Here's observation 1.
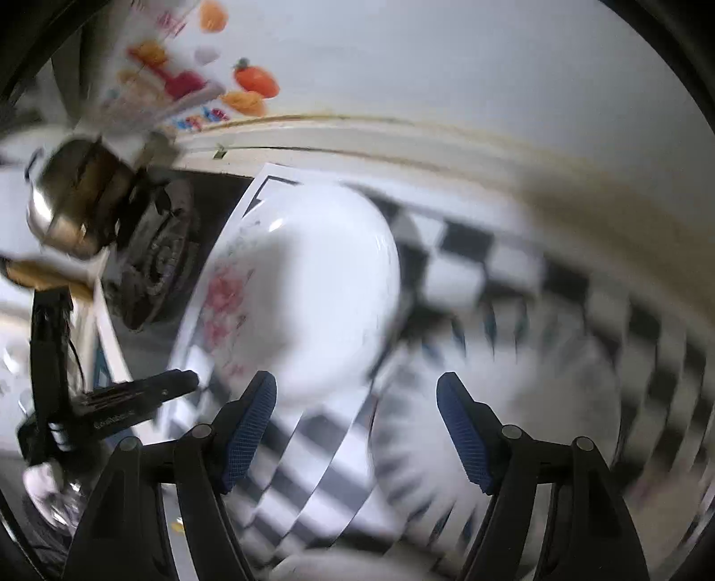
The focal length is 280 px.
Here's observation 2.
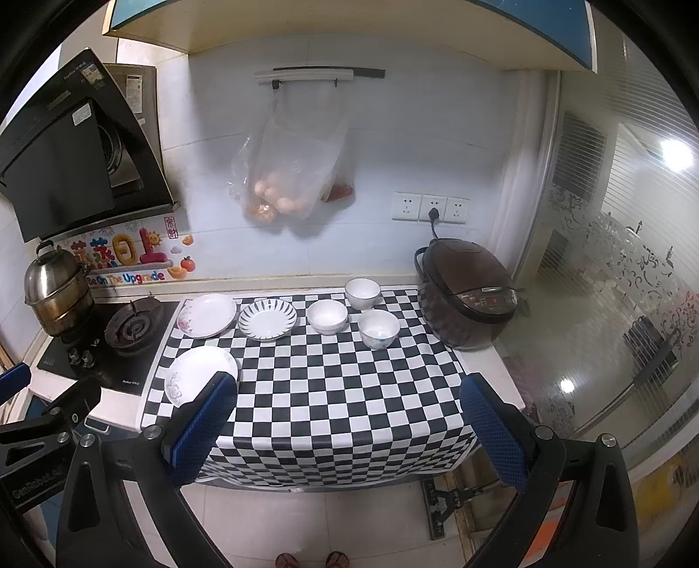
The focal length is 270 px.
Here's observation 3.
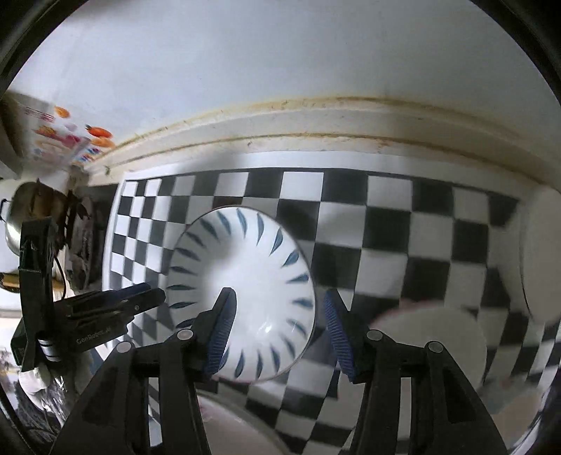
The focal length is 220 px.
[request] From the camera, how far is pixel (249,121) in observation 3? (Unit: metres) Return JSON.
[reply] {"result_m": 0.199}
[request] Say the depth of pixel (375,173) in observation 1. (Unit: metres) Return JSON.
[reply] {"result_m": 0.241}
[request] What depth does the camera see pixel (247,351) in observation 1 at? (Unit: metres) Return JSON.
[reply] {"result_m": 0.257}
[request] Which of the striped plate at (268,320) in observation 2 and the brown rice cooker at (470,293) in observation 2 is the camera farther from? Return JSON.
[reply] {"result": "striped plate"}
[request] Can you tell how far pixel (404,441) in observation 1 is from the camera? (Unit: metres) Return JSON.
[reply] {"result_m": 0.183}
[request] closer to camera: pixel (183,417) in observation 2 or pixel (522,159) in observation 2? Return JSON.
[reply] {"result": "pixel (183,417) in observation 2"}
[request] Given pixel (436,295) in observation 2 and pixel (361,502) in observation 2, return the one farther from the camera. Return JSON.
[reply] {"result": "pixel (361,502) in observation 2"}
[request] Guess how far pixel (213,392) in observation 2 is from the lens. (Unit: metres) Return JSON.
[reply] {"result_m": 0.096}
